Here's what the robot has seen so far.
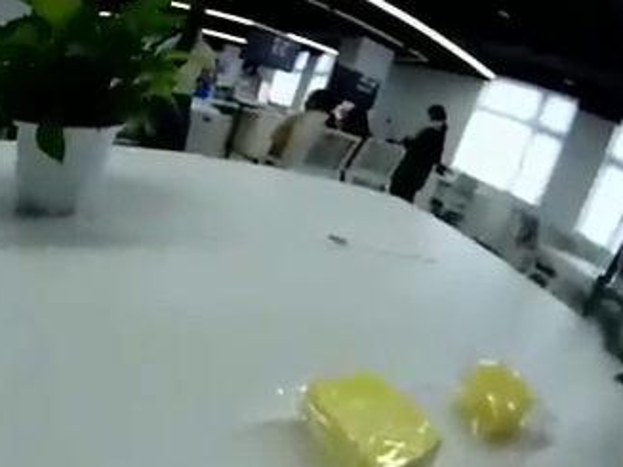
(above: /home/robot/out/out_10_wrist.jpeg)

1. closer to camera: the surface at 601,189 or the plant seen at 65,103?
The plant seen at 65,103 is closer to the camera.
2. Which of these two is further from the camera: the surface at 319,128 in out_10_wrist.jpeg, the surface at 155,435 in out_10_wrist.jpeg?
Probably the surface at 319,128 in out_10_wrist.jpeg.
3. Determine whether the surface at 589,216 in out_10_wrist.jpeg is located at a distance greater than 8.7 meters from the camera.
nope
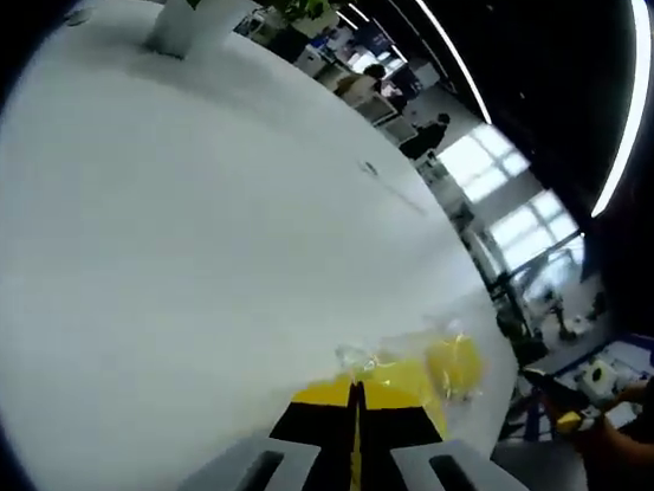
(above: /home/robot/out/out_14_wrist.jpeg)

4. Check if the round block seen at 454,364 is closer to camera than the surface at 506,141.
yep
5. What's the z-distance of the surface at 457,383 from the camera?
The depth is 0.21 meters.
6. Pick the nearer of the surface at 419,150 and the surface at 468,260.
The surface at 468,260 is closer.
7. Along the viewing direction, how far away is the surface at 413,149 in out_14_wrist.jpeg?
About 3.10 meters from the camera.
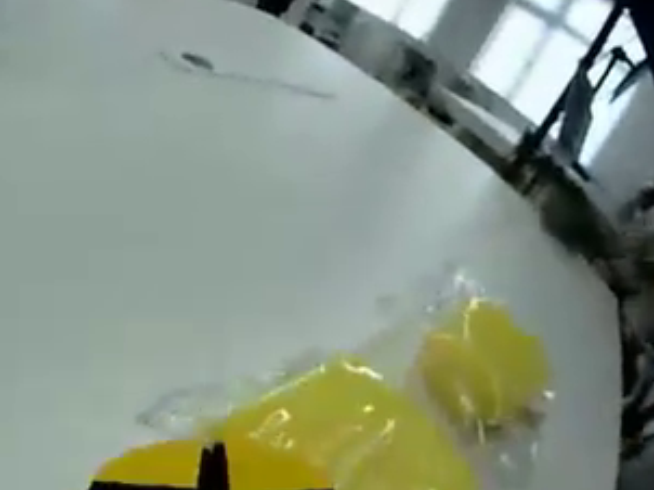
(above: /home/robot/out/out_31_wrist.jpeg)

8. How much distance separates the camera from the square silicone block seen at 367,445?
It's roughly 0.14 meters from the lens.
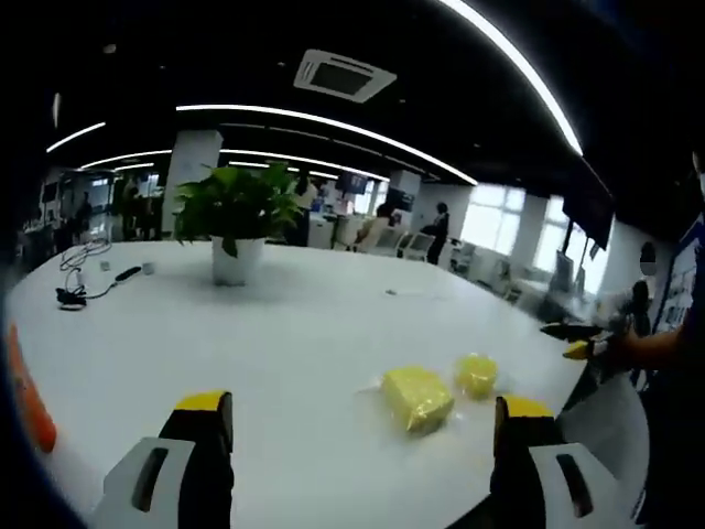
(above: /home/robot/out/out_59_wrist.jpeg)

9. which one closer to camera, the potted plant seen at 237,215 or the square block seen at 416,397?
It's the square block.
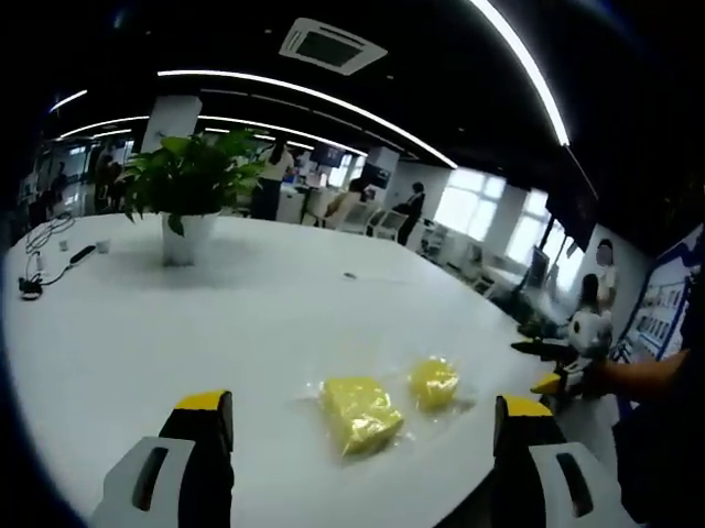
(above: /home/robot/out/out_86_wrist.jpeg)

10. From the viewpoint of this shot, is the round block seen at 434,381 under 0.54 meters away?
yep
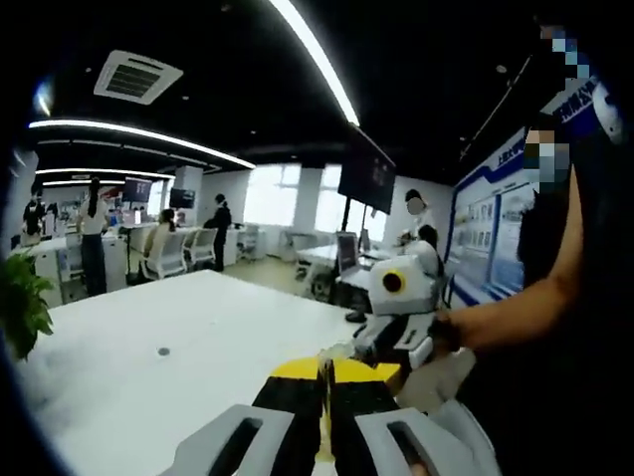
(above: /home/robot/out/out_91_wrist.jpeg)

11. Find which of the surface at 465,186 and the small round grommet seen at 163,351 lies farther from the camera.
The surface at 465,186.
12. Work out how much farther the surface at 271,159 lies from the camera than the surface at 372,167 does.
Around 3.81 meters deeper.
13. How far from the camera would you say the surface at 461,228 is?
I'd say 2.96 meters.
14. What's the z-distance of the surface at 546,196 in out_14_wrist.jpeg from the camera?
3.11 meters from the camera.
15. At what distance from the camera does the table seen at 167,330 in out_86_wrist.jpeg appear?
It's 0.26 meters away.
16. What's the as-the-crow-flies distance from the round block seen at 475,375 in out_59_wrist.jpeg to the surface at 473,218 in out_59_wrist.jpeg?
That's roughly 5.35 meters.
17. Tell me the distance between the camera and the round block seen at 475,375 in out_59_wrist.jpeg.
0.33 meters from the camera.
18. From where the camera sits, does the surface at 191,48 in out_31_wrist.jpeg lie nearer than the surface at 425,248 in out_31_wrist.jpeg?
nope
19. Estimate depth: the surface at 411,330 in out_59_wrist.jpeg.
It's about 0.52 meters away.
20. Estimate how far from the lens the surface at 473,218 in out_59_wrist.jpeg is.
Close to 4.84 meters.
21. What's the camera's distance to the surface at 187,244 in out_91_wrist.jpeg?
Maybe 2.52 meters.
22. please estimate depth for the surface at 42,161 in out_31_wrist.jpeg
0.21 meters from the camera.
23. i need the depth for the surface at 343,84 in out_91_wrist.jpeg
It's about 1.63 meters away.
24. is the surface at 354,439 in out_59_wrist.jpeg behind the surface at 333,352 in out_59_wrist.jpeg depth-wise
nope
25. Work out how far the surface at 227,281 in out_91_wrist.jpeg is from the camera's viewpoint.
It's about 1.06 meters away.
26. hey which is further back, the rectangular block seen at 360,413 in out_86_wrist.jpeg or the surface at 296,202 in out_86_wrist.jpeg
Looks like the surface at 296,202 in out_86_wrist.jpeg.
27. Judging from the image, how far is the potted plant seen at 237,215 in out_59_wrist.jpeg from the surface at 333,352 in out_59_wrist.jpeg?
Best guess: 0.38 meters.
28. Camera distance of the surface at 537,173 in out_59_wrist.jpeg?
I'd say 2.97 meters.
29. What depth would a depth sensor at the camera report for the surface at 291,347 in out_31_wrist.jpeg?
The surface at 291,347 in out_31_wrist.jpeg sits about 0.22 meters away.
